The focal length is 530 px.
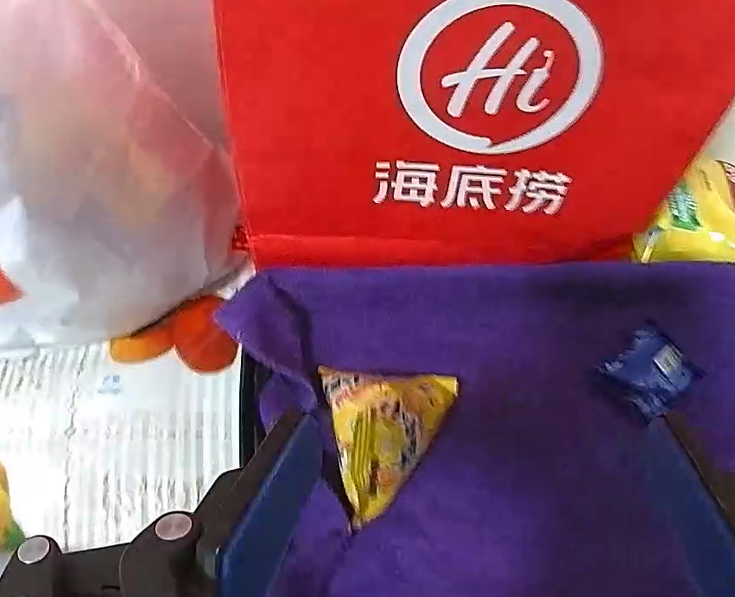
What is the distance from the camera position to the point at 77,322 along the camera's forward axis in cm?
25.2

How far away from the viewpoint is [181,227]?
267 mm

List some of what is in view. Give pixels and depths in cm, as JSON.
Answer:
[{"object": "small blue snack packet", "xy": [649, 379], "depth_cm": 26.9}, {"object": "red paper bag", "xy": [493, 25], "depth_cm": 17.4}, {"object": "yellow triangular snack packet", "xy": [385, 440], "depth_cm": 21.5}, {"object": "purple cloth", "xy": [536, 353], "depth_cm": 29.1}]

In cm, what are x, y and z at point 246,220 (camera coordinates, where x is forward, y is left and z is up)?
(26.5, 6.3, 3.8)

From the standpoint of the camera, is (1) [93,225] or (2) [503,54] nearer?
(2) [503,54]

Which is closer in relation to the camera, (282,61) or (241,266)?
(282,61)

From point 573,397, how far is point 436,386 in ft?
0.260

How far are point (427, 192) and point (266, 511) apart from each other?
191 millimetres

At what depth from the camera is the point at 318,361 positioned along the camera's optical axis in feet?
0.930

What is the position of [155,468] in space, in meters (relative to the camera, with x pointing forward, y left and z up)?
(0.252, 0.113, -0.087)

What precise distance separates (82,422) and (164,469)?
58 mm

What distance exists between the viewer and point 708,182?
0.323m

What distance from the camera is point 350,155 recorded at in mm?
231

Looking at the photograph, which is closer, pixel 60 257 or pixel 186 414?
pixel 60 257

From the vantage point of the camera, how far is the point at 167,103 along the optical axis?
0.246 meters

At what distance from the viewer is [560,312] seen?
0.300 m

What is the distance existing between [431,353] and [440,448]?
0.178ft

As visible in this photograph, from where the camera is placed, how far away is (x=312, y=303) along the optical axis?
28.7 cm
